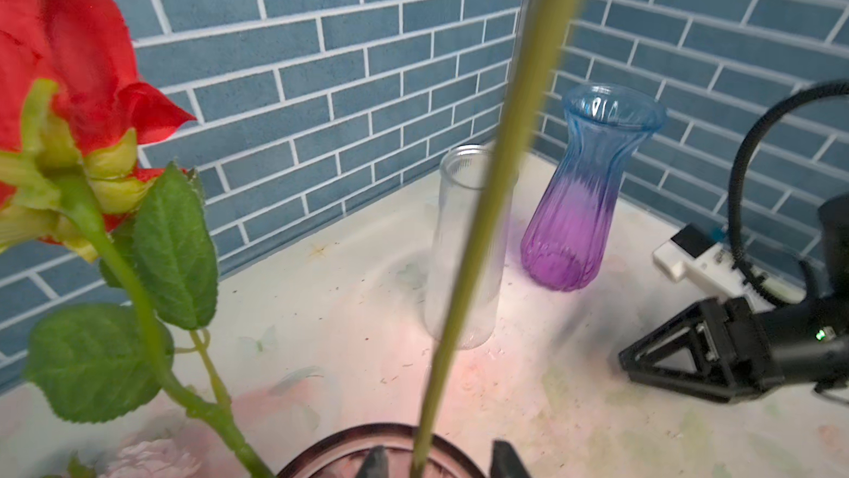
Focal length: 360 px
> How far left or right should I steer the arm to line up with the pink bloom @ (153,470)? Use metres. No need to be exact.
left by 0.22 metres
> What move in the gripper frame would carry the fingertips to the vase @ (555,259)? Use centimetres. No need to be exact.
right by 15 centimetres, down by 14 centimetres and forward by 34 centimetres
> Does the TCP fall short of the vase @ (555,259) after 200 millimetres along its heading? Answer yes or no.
yes
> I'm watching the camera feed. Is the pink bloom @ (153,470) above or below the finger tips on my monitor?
below
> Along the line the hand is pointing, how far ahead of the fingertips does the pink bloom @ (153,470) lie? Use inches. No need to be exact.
4 inches
